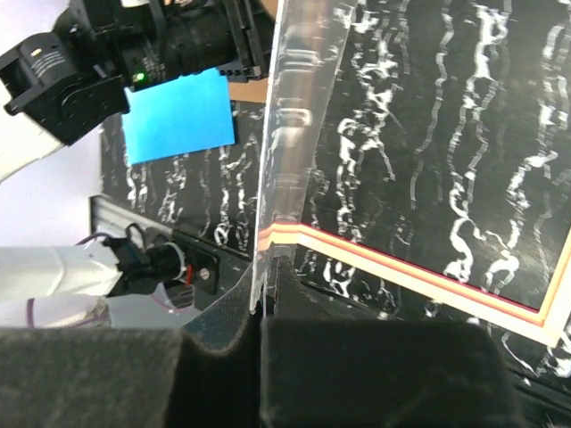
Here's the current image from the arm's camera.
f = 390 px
Question: From the camera, how far is the spot at pixel (476, 348)?
A. 0.02 m
B. 0.03 m
Answer: B.

Question: depth check: the spot at pixel (135, 168) vs the spot at pixel (239, 265), which is farther
A. the spot at pixel (135, 168)
B. the spot at pixel (239, 265)
Answer: A.

Question: does the camera sit more than 0.2 m from the spot at pixel (469, 313)
A. Yes
B. No
Answer: A.

Question: Camera-to-spot at pixel (169, 36) range?
A. 0.49 m
B. 0.69 m
C. 0.35 m
Answer: C.

Question: How far is the spot at pixel (256, 183) from where the picture was taken?
A. 0.55 m
B. 0.30 m
C. 1.01 m
Answer: A.

Question: Compute the norm of the vector from the spot at pixel (476, 348) to the spot at pixel (135, 168).
A. 0.77 m
B. 0.43 m
Answer: A.

Question: Please tell me the depth of the spot at pixel (29, 169) as seen from the camera.
A. 2.42 m
B. 1.34 m
C. 0.41 m
D. 0.74 m
Answer: D.

